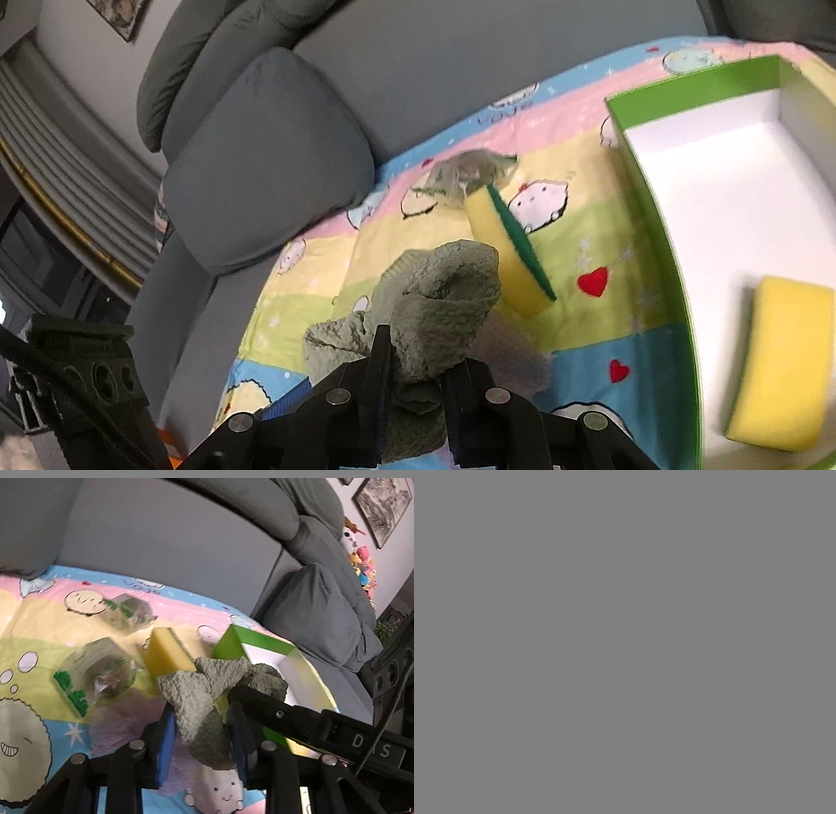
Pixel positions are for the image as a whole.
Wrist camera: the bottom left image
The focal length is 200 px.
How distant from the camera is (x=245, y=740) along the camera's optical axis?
78 mm

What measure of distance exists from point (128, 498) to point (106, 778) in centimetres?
59.6

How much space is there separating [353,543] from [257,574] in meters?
0.70

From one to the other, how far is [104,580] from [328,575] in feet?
2.38

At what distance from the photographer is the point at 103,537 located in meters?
0.43

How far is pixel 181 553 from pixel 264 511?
306 mm

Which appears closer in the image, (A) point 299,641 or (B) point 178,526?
(B) point 178,526

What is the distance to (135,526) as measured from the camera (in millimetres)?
458

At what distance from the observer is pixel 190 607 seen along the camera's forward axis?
20.52 inches

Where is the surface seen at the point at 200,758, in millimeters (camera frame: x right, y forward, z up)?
(-4, 104, -65)

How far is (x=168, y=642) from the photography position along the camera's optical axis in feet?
0.82

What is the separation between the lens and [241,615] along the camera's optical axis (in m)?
0.65

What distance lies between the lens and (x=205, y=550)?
0.57 m

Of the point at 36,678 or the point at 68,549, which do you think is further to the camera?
the point at 68,549

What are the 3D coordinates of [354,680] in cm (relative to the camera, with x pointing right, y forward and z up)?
(99.2, 107.0, -21.5)

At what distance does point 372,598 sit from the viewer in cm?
120.5
